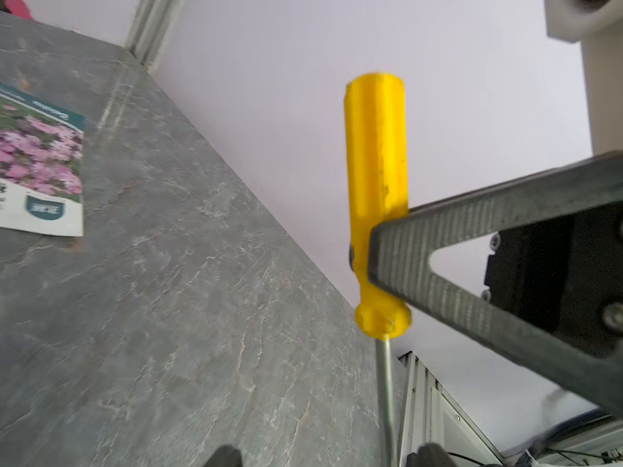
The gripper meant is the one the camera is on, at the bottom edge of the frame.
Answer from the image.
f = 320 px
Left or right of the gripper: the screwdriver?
Right
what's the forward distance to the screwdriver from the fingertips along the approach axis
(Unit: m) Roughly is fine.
0.03 metres
